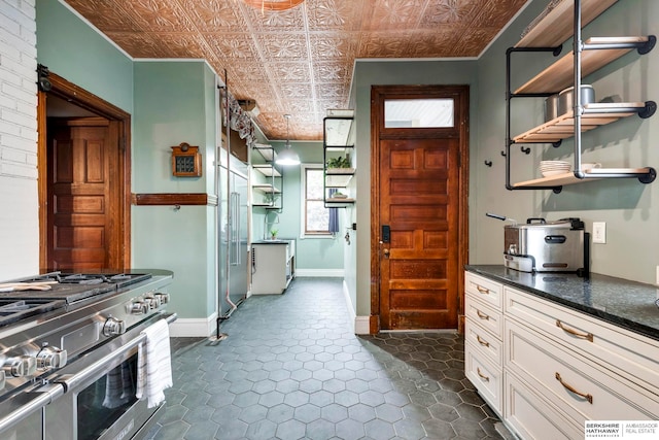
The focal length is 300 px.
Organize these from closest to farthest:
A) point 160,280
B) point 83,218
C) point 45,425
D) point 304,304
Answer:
point 45,425, point 160,280, point 83,218, point 304,304

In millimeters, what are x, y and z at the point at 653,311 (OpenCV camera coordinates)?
(1097, 310, 1007)

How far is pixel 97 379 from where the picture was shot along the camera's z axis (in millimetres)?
1089

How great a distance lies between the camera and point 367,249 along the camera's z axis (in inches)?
121

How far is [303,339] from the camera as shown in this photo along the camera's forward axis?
9.61 feet

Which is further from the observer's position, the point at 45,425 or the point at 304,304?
the point at 304,304

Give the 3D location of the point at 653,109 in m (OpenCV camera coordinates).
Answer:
(1.50, -0.51, 1.38)

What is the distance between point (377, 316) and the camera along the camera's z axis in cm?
305

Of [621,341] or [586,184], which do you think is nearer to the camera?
[621,341]

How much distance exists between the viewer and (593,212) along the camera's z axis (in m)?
1.67

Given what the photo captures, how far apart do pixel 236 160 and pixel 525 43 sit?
130 inches

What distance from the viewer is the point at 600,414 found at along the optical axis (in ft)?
3.42

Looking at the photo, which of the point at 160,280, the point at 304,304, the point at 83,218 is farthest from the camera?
the point at 304,304

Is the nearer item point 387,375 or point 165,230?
point 387,375

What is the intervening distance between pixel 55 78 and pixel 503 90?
345 centimetres

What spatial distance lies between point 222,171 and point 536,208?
3.08 metres

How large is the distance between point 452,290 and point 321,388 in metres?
1.71

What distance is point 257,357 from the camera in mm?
2562

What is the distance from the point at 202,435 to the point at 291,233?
471 cm

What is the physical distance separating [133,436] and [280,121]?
452 centimetres

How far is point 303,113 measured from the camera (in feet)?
15.2

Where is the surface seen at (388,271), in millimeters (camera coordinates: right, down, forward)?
(611, 532, 3070)

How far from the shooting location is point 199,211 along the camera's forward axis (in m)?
3.02
